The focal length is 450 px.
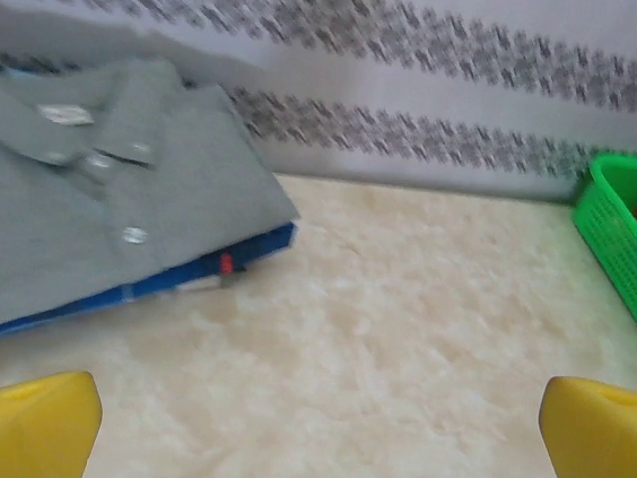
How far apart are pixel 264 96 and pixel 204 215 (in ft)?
0.698

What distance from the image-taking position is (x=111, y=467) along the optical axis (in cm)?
34.5

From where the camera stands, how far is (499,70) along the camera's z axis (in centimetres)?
53.7

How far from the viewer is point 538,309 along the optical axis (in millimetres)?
577

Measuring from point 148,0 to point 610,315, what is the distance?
0.682 m

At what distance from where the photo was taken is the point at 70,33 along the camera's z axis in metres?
0.429

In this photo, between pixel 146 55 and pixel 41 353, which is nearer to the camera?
pixel 41 353

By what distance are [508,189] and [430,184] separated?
14.2 cm

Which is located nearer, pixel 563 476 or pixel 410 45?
pixel 563 476

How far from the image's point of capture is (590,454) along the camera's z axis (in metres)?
0.080

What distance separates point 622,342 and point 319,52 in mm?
536

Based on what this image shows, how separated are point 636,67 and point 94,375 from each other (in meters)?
0.713

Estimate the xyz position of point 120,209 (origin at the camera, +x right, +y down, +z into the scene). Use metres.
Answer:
(-0.152, -0.023, 0.339)

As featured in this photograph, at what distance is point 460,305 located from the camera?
54.4cm

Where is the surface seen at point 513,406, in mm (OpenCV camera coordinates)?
(210, 180, 478)

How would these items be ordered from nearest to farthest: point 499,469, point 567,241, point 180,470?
point 180,470 → point 499,469 → point 567,241

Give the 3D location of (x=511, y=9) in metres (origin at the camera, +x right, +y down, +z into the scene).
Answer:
(0.209, -0.249, 0.476)

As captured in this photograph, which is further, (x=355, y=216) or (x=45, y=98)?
(x=355, y=216)

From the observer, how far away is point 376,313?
0.503 meters

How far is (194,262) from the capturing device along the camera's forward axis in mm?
402

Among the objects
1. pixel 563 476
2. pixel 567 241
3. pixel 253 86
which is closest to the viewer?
pixel 563 476

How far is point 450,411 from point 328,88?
1.250 ft

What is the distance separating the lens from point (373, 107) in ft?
1.822
